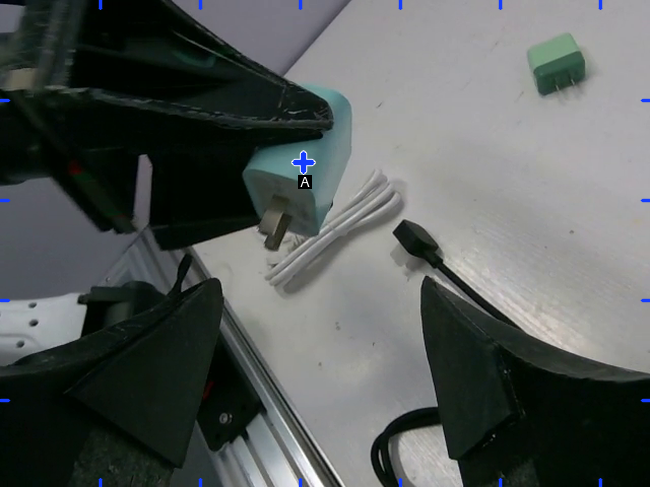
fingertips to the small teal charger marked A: 48 mm
